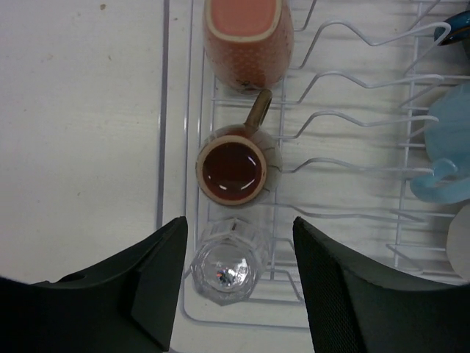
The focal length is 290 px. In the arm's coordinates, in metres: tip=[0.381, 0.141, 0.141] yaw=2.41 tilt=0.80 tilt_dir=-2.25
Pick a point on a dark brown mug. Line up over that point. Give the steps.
Dark brown mug: pixel (239, 163)
Where the gripper would land: (240, 208)
Gap right in the picture ≈ -0.001 m
Gap up in the picture ≈ 0.026 m
Picture right, in the arm's axes = (cos(yaw), sin(yaw)) = (cos(2.41), sin(2.41)) = (-0.744, 0.668)
Picture up, in the arm's axes = (-sin(yaw), cos(yaw)) = (-0.668, -0.744)
Move = gap right × picture right + gap up × picture up = -0.001 × (-0.744, 0.668) + 0.026 × (-0.668, -0.744) = (-0.017, -0.020) m
Target = tip + move = (0.381, 0.141) + (-0.017, -0.020) = (0.364, 0.121) m
Length of the move = √((-0.017)² + (-0.020)²) = 0.026 m
Lined up already (within 0.02 m)? 0.026 ≥ 0.02, so no
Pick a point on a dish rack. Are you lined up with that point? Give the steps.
Dish rack: pixel (346, 117)
Where the gripper would land: (240, 208)
Gap right in the picture ≈ 0.091 m
Gap up in the picture ≈ 0.066 m
Picture right, in the arm's axes = (cos(yaw), sin(yaw)) = (cos(2.41), sin(2.41)) = (-0.744, 0.668)
Picture up, in the arm's axes = (-sin(yaw), cos(yaw)) = (-0.668, -0.744)
Move = gap right × picture right + gap up × picture up = 0.091 × (-0.744, 0.668) + 0.066 × (-0.668, -0.744) = (-0.112, 0.012) m
Target = tip + move = (0.381, 0.141) + (-0.112, 0.012) = (0.269, 0.153) m
Length of the move = √((-0.112)² + 0.012²) = 0.113 m
Lined up (within 0.02 m)? 0.113 ≥ 0.02, so no
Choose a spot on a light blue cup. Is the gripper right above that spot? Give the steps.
Light blue cup: pixel (446, 136)
Where the gripper would land: (240, 208)
Gap right in the picture ≈ 0.154 m
Gap up in the picture ≈ 0.046 m
Picture right, in the arm's axes = (cos(yaw), sin(yaw)) = (cos(2.41), sin(2.41)) = (-0.744, 0.668)
Picture up, in the arm's axes = (-sin(yaw), cos(yaw)) = (-0.668, -0.744)
Move = gap right × picture right + gap up × picture up = 0.154 × (-0.744, 0.668) + 0.046 × (-0.668, -0.744) = (-0.145, 0.069) m
Target = tip + move = (0.381, 0.141) + (-0.145, 0.069) = (0.236, 0.210) m
Length of the move = √((-0.145)² + 0.069²) = 0.161 m
Lined up (within 0.02 m)? 0.161 ≥ 0.02, so no
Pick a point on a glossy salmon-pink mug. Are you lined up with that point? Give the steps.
Glossy salmon-pink mug: pixel (248, 33)
Where the gripper would land: (240, 208)
Gap right in the picture ≈ 0.005 m
Gap up in the picture ≈ 0.098 m
Picture right, in the arm's axes = (cos(yaw), sin(yaw)) = (cos(2.41), sin(2.41)) = (-0.744, 0.668)
Picture up, in the arm's axes = (-sin(yaw), cos(yaw)) = (-0.668, -0.744)
Move = gap right × picture right + gap up × picture up = 0.005 × (-0.744, 0.668) + 0.098 × (-0.668, -0.744) = (-0.069, -0.070) m
Target = tip + move = (0.381, 0.141) + (-0.069, -0.070) = (0.312, 0.071) m
Length of the move = √((-0.069)² + (-0.070)²) = 0.098 m
Lined up (within 0.02 m)? 0.098 ≥ 0.02, so no
